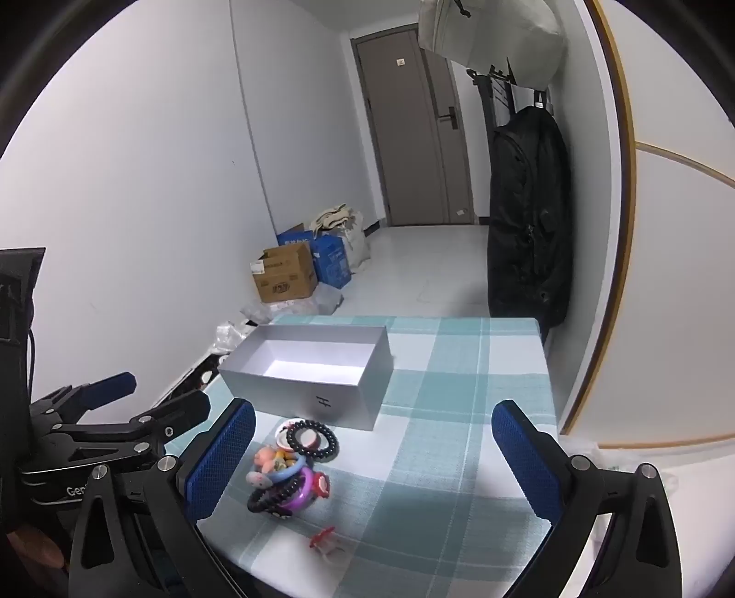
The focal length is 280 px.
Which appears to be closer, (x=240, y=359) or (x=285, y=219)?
(x=240, y=359)

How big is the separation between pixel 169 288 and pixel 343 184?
5.110 feet

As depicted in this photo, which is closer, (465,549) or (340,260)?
(465,549)

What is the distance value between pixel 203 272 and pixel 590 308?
1.300m

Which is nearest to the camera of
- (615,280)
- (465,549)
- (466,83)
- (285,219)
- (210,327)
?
(465,549)

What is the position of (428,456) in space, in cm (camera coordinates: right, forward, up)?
(4.7, 22.6, -12.1)

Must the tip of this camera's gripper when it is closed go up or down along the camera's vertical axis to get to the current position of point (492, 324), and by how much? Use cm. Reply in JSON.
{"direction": "up", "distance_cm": 2.9}

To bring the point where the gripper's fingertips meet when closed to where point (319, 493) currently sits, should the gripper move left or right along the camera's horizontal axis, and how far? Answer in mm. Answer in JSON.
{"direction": "left", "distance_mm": 47}

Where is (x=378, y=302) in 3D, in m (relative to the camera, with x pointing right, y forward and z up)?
(0.018, 1.393, 0.081)

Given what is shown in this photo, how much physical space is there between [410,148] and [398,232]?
795mm

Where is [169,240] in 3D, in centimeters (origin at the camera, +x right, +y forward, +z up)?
(-82.1, 88.0, 31.3)

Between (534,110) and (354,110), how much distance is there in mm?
2293

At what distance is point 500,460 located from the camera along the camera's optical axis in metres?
0.204

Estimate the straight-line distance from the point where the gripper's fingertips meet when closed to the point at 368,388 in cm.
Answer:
13.0

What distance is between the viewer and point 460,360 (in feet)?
1.073

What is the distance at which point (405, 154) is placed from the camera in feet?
7.295

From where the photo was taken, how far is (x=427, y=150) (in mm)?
2126

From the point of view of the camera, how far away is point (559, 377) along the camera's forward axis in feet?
1.544

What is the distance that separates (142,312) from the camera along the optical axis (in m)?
0.809

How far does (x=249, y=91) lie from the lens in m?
1.042

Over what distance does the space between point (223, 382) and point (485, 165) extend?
7.961 feet

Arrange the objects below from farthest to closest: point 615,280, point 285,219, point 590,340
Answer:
point 285,219, point 590,340, point 615,280

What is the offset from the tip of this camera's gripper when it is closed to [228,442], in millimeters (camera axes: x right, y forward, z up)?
(-50, -51, -4)

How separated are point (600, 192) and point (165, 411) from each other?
467 millimetres

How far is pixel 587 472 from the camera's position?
0.176ft

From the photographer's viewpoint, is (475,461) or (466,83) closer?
(475,461)

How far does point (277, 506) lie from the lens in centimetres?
17.1
